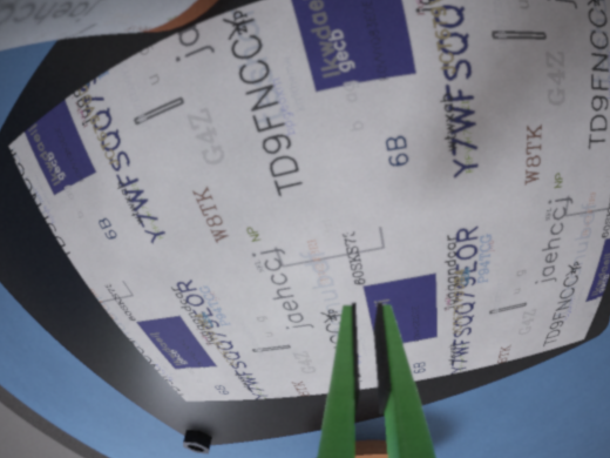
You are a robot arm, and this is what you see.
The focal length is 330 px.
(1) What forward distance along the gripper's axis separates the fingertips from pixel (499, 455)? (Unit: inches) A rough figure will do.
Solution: ~1 inch.
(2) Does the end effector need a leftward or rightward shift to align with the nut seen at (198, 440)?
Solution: Left.
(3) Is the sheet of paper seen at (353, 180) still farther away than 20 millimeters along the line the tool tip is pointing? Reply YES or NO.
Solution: YES.
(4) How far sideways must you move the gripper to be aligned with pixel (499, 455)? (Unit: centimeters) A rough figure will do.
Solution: Right: 19 centimeters.
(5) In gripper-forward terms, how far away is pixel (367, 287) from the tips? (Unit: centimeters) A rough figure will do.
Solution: ~3 centimeters.
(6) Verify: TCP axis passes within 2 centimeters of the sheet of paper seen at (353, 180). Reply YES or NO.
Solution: NO.
